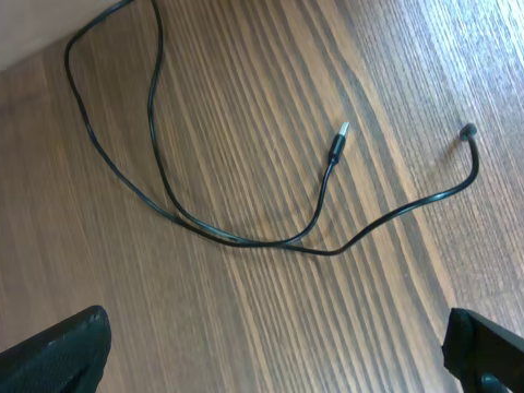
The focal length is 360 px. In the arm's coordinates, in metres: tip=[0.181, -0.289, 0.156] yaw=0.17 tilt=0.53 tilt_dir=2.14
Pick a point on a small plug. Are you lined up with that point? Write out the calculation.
Small plug: pixel (341, 138)
Going straight down, the gripper lands at: (336, 257)
Gap right in the picture ≈ 0.004 m
Gap up in the picture ≈ 0.088 m
Picture right, in the arm's axes = (cos(yaw), sin(yaw)) = (cos(0.17), sin(0.17)) = (0.986, 0.169)
Picture up, in the arm's axes = (-sin(yaw), cos(yaw)) = (-0.169, 0.986)
Move = gap right × picture right + gap up × picture up = 0.004 × (0.986, 0.169) + 0.088 × (-0.169, 0.986) = (-0.011, 0.087) m
New position = tip + move = (0.181, -0.289) + (-0.011, 0.087) = (0.170, -0.202) m
Length of the move = √((-0.011)² + 0.087²) = 0.088 m
Lined up (within 0.02 m)? 0.088 ≥ 0.02, so no
